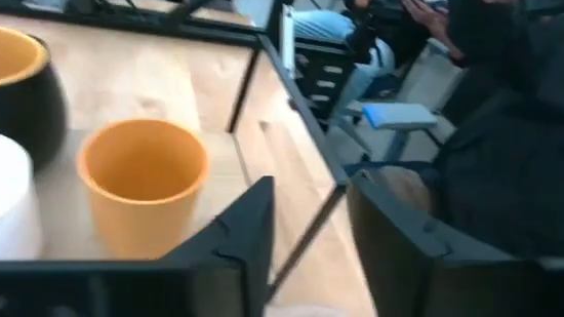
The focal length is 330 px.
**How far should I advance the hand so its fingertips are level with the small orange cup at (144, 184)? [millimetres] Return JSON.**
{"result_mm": 138}

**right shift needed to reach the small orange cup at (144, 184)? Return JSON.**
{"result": false}

